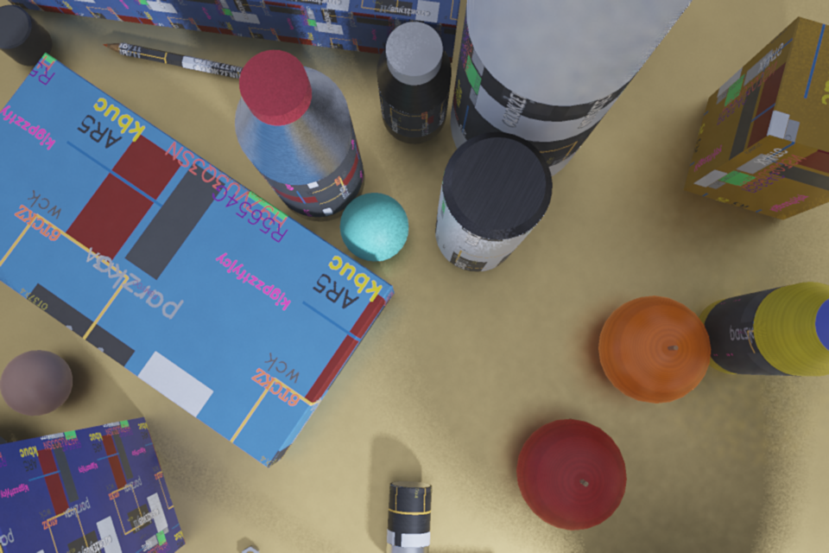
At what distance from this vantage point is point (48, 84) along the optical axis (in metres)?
0.456

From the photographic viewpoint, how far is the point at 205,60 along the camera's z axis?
0.500 meters

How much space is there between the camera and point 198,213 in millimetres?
447

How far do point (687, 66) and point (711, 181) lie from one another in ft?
0.303

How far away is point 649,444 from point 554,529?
0.080 meters

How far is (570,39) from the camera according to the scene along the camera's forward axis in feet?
0.909

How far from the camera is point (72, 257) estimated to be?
444mm

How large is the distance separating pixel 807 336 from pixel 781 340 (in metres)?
0.016

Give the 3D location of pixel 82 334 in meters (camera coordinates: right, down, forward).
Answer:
(-0.192, 0.034, 0.439)

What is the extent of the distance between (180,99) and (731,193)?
362mm

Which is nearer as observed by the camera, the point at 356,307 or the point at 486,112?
the point at 486,112

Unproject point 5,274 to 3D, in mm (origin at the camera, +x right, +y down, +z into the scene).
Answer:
(-239, -1, 443)

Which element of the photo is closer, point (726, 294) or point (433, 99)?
point (433, 99)

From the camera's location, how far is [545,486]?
42.4 cm

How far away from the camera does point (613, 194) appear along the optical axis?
497 millimetres

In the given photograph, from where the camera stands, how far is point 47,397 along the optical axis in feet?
1.475

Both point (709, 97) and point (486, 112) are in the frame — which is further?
point (709, 97)
